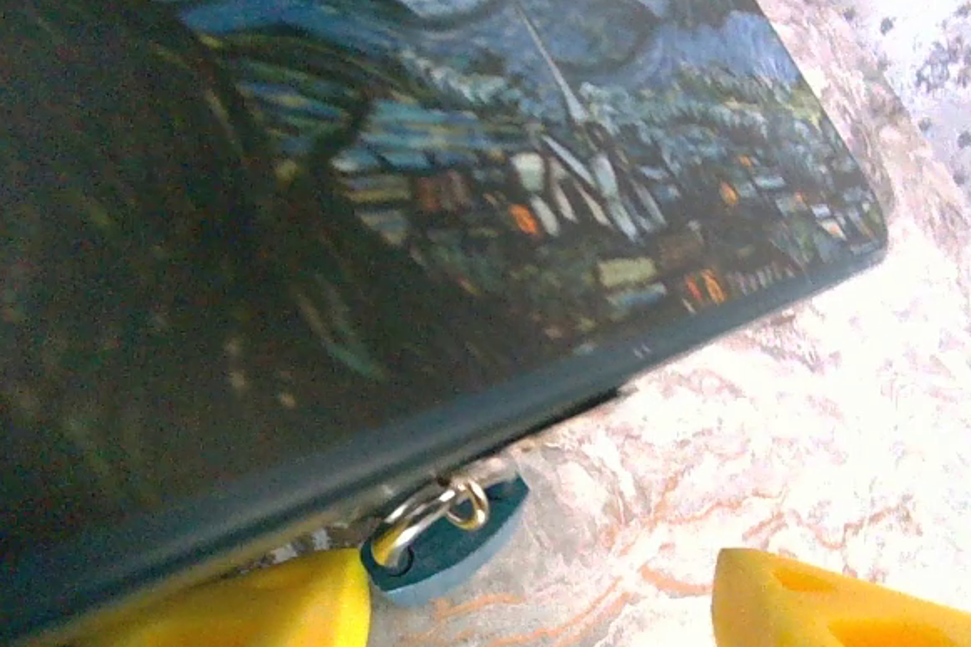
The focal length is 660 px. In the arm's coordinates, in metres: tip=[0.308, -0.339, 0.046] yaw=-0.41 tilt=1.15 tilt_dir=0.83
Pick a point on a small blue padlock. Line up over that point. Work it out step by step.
Small blue padlock: pixel (430, 545)
Where the gripper would land: (438, 618)
Error right in the picture ≈ -0.009 m
Error up in the picture ≈ 0.008 m
Picture right, in the arm's axes = (cos(yaw), sin(yaw)) = (cos(-0.41), sin(-0.41)) = (0.917, -0.399)
Picture up, in the arm's axes = (-sin(yaw), cos(yaw)) = (0.399, 0.917)
Move = error right × picture right + error up × picture up = -0.009 × (0.917, -0.399) + 0.008 × (0.399, 0.917) = (-0.005, 0.011) m
Goal = tip + move = (0.308, -0.339) + (-0.005, 0.011) = (0.303, -0.328) m
Length of the move = √((-0.005)² + 0.011²) = 0.012 m
Lined up before moving (within 0.02 m)? 0.012 < 0.02, so yes
